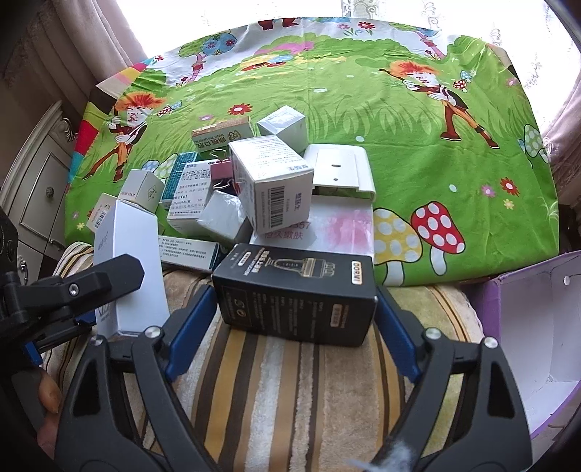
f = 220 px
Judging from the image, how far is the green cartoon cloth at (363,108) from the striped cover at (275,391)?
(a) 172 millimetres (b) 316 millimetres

b

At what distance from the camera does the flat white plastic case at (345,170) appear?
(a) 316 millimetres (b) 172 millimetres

b

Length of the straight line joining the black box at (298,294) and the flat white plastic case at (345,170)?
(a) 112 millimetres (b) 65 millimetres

a

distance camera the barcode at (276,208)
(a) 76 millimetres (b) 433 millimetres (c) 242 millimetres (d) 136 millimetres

d

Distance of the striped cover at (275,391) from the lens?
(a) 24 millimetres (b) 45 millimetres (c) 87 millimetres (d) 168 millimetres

c

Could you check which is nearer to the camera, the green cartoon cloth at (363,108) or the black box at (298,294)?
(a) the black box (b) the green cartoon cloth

a

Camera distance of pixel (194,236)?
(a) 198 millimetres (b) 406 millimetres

a

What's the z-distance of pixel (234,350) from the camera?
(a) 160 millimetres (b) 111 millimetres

b

